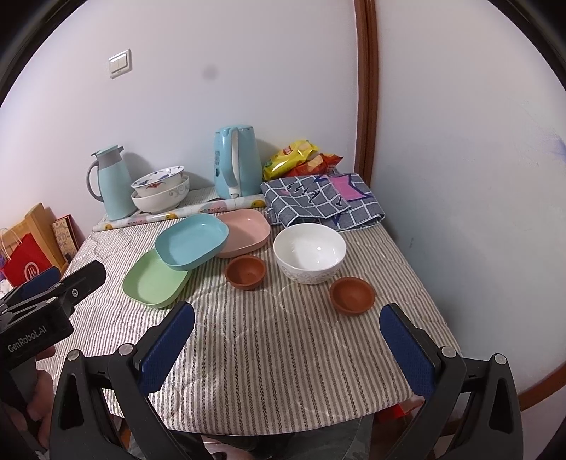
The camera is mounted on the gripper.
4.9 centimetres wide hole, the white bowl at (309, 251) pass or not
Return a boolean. False
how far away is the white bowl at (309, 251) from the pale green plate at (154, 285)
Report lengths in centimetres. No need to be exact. 31 centimetres
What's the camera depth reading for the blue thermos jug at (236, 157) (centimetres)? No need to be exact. 53 centimetres
